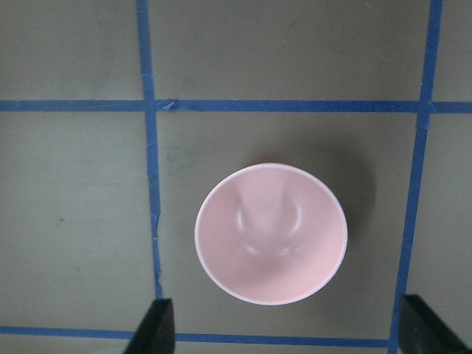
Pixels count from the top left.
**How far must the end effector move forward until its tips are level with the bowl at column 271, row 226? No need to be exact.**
approx. 18 cm

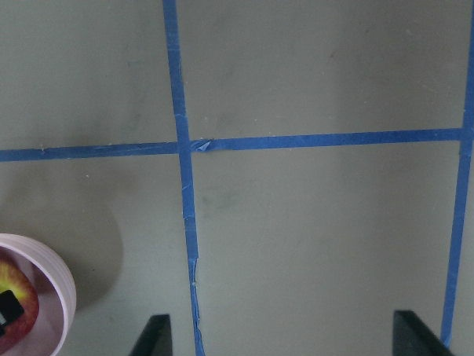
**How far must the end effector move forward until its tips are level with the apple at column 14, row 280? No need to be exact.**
approx. 11 cm

